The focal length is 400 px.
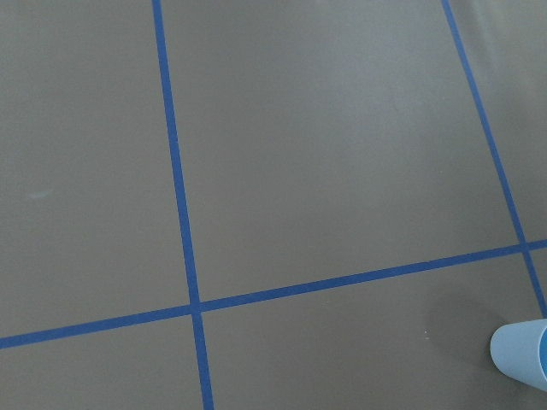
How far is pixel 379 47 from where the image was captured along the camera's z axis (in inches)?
20.73

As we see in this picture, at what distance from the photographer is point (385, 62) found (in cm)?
52.3

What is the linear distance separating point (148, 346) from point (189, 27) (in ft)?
1.225

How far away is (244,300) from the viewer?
42.3cm

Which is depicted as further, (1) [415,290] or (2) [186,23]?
(2) [186,23]

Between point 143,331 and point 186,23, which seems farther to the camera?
point 186,23

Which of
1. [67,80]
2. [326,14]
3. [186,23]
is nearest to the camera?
[67,80]

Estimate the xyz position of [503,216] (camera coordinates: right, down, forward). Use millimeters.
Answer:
(288, 12, 496)

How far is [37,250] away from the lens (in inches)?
15.86

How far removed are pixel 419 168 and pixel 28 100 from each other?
0.461 metres

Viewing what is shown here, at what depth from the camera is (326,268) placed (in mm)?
445

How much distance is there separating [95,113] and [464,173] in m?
0.450

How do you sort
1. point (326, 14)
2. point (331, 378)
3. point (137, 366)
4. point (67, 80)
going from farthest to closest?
point (326, 14), point (67, 80), point (331, 378), point (137, 366)

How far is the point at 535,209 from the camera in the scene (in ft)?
1.657

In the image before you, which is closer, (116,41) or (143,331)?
(143,331)

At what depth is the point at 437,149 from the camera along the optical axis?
50.4cm

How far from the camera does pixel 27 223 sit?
0.408m

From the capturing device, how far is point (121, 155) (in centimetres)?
43.9

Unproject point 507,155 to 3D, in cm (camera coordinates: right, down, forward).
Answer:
(30.6, -6.8, 51.8)

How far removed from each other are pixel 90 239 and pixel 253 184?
0.183 meters

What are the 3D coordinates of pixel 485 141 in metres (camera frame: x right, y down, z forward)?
(0.278, -0.085, 0.518)

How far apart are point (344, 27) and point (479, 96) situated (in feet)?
0.665

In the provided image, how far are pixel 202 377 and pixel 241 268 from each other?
11.5cm
